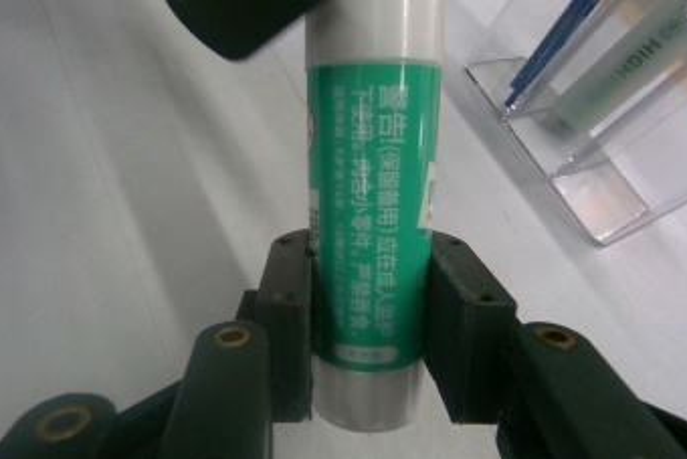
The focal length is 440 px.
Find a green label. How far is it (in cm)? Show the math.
Pixel: (372, 100)
Edge pixels: (373, 65), (373, 371)
Apparent size = 371 - 65 = 306 px
Real size: about 5.8 cm
Depth = focal length * real size / apparent size = 440 * 5.8 / 306 = 8.3 cm
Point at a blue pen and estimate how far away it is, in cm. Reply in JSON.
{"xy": [548, 45], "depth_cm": 21.6}
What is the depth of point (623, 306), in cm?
20.3
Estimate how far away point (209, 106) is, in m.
0.186
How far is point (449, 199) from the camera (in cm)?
20.2
